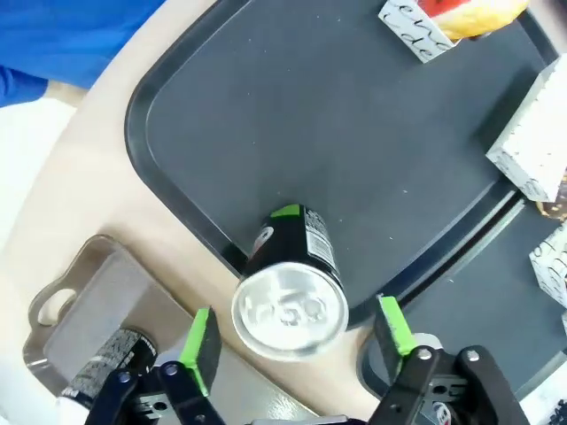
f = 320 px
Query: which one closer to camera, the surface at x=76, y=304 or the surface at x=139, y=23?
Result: surface at x=139, y=23
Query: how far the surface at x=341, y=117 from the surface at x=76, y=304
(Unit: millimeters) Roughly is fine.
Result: 308
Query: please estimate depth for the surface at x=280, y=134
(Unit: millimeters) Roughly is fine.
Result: 224
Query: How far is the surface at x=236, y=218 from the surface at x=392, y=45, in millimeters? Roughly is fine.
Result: 177
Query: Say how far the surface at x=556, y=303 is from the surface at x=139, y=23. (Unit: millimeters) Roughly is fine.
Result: 497
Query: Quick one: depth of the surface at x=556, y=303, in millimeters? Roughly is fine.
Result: 263
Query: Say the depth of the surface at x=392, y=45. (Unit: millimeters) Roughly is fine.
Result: 200
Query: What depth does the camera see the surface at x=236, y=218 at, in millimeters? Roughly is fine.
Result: 244
